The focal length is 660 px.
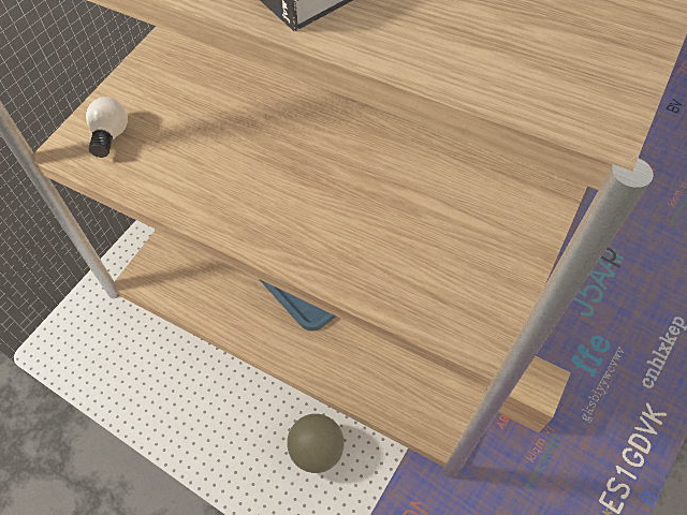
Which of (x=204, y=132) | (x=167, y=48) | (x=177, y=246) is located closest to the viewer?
(x=204, y=132)

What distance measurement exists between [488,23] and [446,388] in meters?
0.466

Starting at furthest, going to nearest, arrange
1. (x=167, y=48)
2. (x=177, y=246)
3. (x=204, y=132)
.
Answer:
(x=177, y=246)
(x=167, y=48)
(x=204, y=132)

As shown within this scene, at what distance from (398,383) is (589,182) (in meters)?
0.459

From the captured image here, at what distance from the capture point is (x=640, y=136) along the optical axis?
0.258 metres

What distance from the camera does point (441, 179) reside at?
537mm

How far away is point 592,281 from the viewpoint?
77.3 centimetres

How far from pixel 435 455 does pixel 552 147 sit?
0.462 m

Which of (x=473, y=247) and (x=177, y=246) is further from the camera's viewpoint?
(x=177, y=246)

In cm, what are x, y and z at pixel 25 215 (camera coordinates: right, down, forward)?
(-55.2, -7.3, 110.8)

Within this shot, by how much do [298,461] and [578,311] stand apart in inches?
14.08

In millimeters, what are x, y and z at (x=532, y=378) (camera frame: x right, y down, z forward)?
(186, 119, 658)

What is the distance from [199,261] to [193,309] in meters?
0.063

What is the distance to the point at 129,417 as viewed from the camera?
687mm

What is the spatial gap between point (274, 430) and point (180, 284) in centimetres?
20.2

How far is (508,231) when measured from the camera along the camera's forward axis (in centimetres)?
51.2

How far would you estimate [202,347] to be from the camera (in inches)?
28.68

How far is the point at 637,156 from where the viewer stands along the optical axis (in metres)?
0.253

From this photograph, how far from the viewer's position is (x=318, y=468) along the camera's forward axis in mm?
625

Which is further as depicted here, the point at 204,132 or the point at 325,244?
the point at 204,132

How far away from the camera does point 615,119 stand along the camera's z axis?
26.2 cm

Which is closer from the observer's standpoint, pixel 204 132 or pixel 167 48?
pixel 204 132

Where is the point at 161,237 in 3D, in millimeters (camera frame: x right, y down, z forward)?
(-221, -24, 784)
